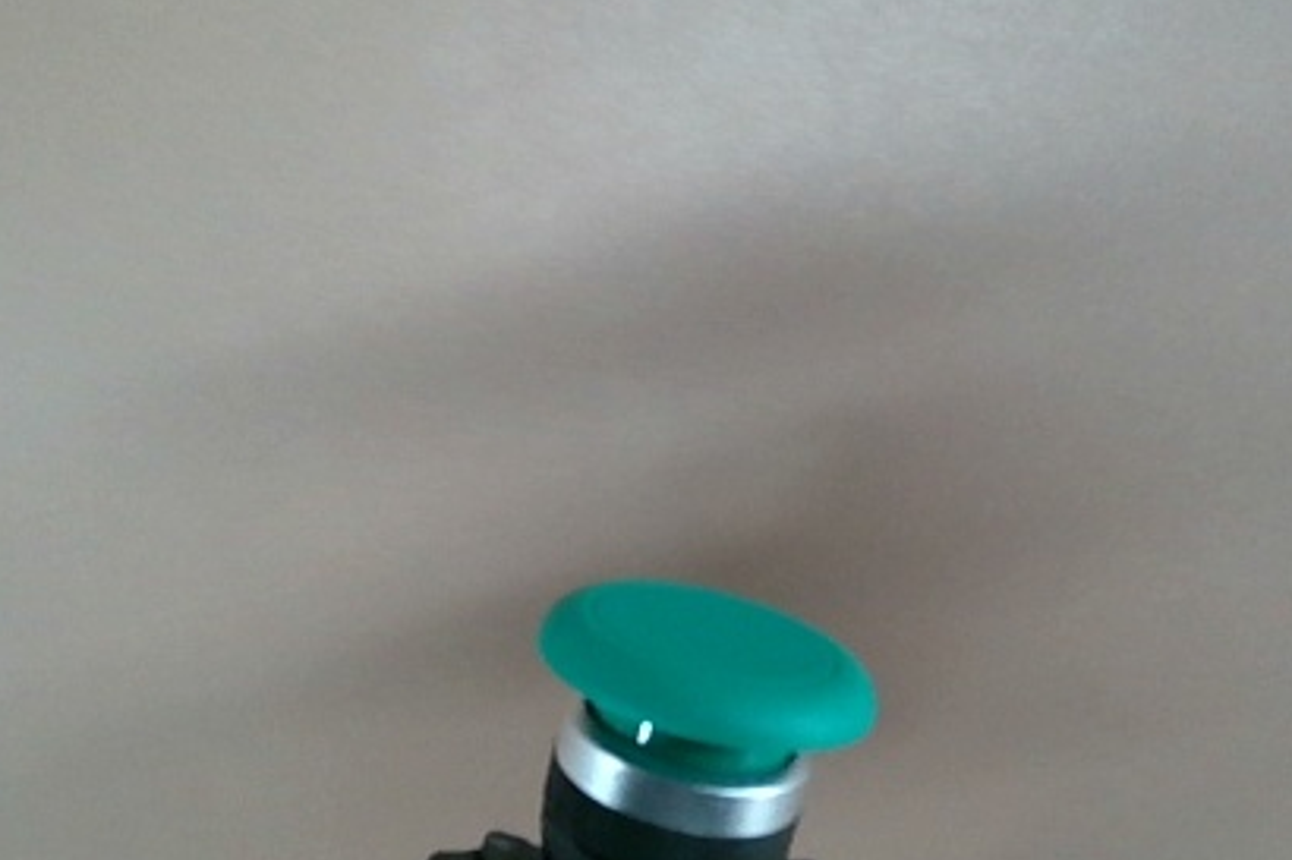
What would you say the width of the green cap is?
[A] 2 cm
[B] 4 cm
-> B
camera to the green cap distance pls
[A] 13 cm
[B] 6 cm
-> A
